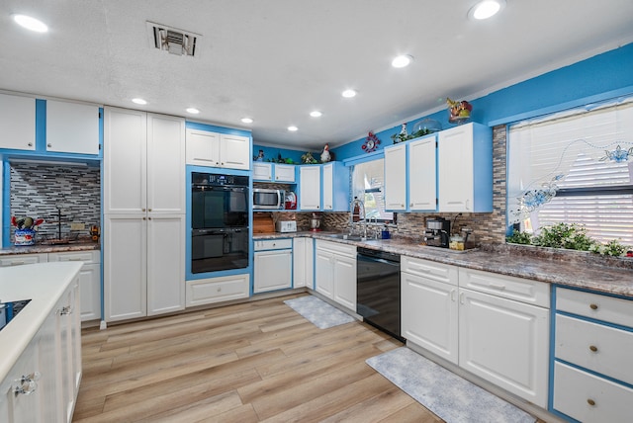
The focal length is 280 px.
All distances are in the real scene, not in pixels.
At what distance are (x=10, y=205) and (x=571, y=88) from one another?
5.31m

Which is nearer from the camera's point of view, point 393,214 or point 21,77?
point 21,77

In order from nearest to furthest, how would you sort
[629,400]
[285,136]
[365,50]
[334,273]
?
[629,400] < [365,50] < [334,273] < [285,136]

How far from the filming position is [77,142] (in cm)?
289

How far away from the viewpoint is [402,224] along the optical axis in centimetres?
350

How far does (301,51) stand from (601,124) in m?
2.22

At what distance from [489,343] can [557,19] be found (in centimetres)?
208

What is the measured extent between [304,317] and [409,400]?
1617 millimetres

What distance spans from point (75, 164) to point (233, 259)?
209 cm

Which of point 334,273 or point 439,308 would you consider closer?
point 439,308

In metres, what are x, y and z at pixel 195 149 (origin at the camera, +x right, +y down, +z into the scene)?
(-1.51, -0.77, 3.46)

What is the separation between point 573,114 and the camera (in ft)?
6.97

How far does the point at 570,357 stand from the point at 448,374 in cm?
86

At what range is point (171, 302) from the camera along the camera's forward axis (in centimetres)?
332

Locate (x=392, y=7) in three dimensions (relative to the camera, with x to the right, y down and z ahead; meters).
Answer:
(0.42, -1.15, 1.56)

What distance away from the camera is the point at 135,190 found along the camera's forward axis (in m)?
3.13

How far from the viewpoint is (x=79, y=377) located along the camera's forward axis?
1.95 meters

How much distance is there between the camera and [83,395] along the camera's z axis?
1.92 metres

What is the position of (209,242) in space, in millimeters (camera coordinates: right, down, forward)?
(-1353, 393, 3510)

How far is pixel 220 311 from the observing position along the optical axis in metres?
3.51

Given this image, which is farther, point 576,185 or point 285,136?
point 285,136

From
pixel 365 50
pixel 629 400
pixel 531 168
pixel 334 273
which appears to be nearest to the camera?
pixel 629 400

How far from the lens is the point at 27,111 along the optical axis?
2705 millimetres
